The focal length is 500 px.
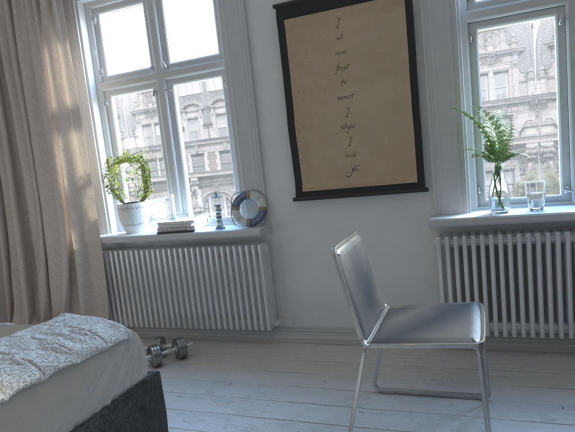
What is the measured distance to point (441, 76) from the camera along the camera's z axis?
2621mm

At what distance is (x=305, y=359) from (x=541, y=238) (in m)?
1.41

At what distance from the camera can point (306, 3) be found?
2.78 meters

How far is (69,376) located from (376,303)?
1.20 metres

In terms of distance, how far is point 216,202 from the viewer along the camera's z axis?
10.3 feet

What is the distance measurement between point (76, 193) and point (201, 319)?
119cm

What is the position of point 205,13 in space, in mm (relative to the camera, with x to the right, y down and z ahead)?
(-527, -1351, 3188)

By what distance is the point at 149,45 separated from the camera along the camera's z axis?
3.34 meters

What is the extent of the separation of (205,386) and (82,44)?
2.43 m

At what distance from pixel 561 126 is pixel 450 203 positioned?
67 centimetres

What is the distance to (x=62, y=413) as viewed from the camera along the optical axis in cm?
157

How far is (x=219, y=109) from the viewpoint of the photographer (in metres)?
3.26

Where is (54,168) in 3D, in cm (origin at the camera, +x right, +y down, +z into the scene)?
(-154, -37, 329)

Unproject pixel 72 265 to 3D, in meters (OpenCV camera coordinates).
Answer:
(-1.49, 0.28, 3.44)

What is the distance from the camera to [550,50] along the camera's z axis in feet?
8.37

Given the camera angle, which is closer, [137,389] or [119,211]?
[137,389]

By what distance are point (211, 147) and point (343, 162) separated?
37.6 inches

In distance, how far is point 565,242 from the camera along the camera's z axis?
245cm

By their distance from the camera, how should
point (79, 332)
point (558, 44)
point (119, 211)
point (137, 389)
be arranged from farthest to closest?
point (119, 211) → point (558, 44) → point (137, 389) → point (79, 332)

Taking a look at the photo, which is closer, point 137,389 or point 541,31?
point 137,389

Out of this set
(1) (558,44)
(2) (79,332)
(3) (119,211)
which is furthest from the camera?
(3) (119,211)

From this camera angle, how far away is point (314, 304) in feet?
10.2

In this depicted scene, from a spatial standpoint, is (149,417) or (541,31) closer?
(149,417)
